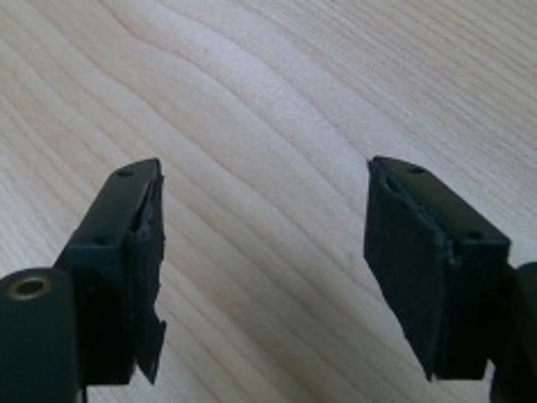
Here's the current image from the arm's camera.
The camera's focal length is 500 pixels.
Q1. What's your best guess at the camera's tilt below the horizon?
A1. 73°.

